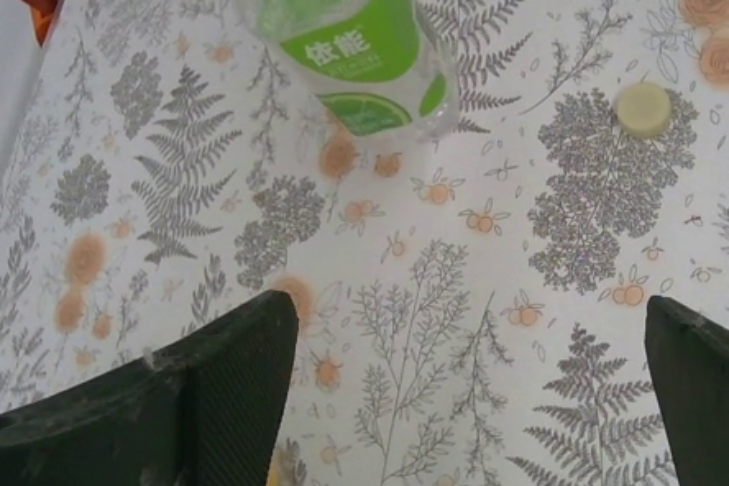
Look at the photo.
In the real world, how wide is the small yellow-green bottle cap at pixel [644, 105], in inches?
1.2 inches
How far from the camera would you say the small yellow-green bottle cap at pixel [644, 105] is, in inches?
14.1 inches
